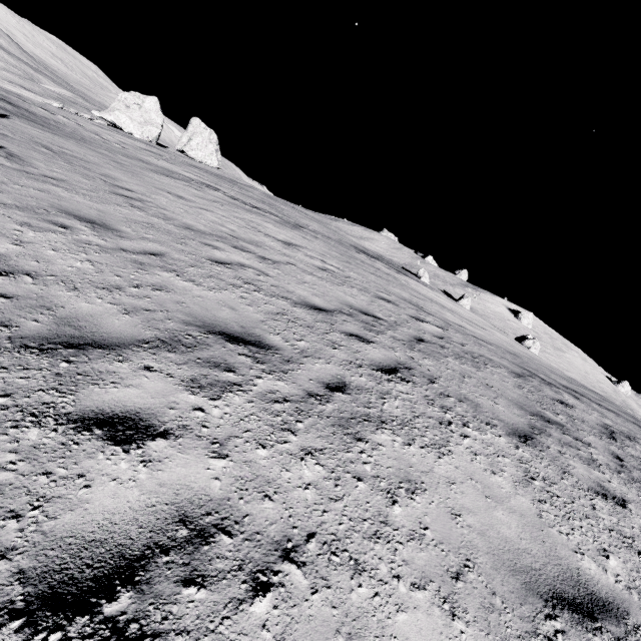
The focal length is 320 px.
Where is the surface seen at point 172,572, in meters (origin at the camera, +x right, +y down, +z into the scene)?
(-0.82, 1.39, 1.77)

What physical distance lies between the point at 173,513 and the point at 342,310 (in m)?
5.51

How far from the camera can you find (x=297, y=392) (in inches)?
144

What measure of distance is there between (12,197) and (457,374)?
858 cm

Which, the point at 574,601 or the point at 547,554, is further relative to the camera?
the point at 547,554

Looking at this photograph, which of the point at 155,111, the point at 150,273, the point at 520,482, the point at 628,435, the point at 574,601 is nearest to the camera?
the point at 574,601

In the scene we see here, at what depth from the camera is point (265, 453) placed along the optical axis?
2.73m

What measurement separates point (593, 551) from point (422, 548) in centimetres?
213

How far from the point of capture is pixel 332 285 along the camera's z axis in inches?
347

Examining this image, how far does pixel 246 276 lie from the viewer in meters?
6.60

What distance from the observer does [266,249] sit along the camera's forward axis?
957cm

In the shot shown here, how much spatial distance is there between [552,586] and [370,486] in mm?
1649

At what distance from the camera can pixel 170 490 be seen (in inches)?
85.0

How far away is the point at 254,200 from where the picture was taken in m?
18.5

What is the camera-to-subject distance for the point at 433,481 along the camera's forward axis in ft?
10.5

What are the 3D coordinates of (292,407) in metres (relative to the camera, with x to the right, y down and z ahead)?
(-0.29, 0.92, 3.39)

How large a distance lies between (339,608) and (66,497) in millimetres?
1751

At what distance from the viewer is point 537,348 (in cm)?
4159

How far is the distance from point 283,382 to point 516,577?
267 cm

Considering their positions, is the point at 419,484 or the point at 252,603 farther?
the point at 419,484

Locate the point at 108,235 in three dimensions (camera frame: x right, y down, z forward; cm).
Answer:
(-373, -149, 564)

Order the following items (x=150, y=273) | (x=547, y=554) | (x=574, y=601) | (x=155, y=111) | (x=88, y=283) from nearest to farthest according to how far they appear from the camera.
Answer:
(x=574, y=601) < (x=547, y=554) < (x=88, y=283) < (x=150, y=273) < (x=155, y=111)
